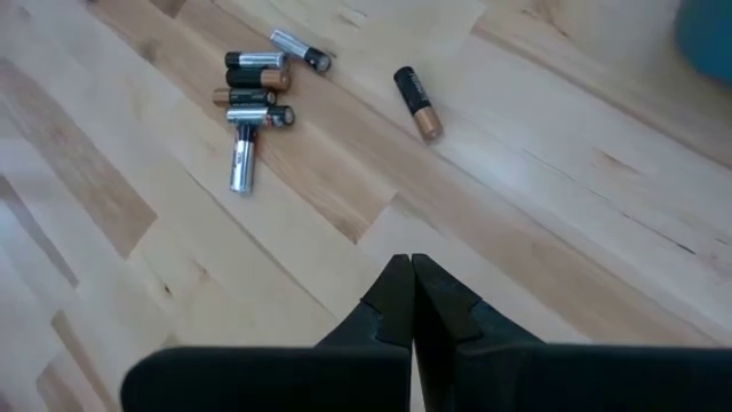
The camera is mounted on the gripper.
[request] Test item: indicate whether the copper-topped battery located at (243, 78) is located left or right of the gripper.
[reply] Hmm, left.
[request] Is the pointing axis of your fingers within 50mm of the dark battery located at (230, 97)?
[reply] nope
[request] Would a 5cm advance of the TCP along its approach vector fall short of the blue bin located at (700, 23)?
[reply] yep
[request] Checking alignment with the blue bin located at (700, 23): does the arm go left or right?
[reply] Easy: right.
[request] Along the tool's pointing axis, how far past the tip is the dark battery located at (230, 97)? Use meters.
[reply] Looks like 0.189m.
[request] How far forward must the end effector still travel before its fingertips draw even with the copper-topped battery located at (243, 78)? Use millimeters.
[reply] Close to 193mm.
